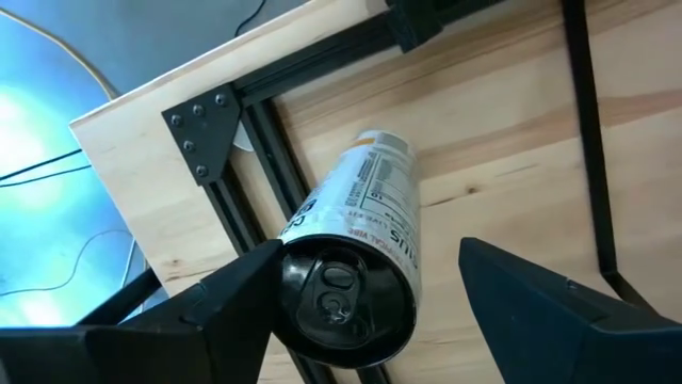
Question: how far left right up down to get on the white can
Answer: 0.008 m left, 0.002 m down

